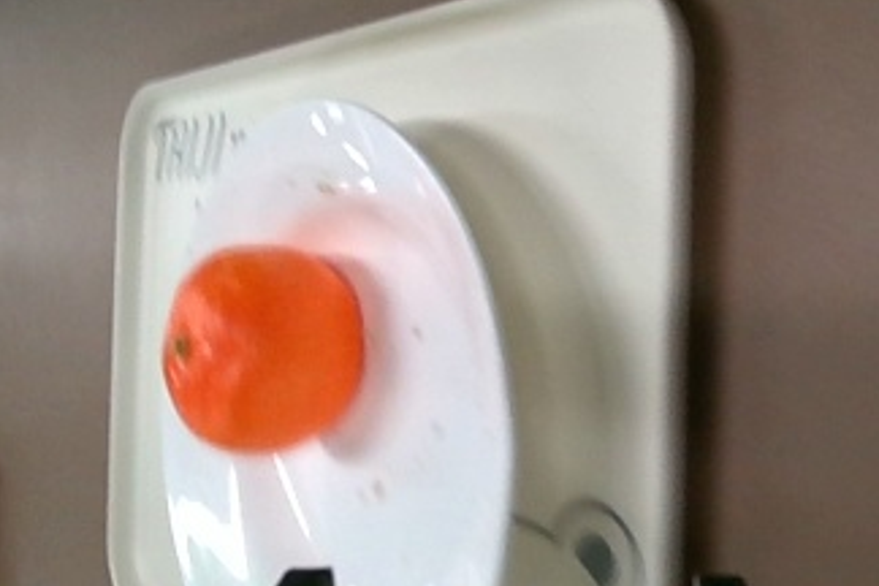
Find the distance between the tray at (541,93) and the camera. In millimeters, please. 325 millimeters
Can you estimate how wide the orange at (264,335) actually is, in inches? 2.6 inches
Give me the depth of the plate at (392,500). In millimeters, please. 369 millimeters
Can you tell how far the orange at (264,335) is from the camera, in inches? 13.8 inches
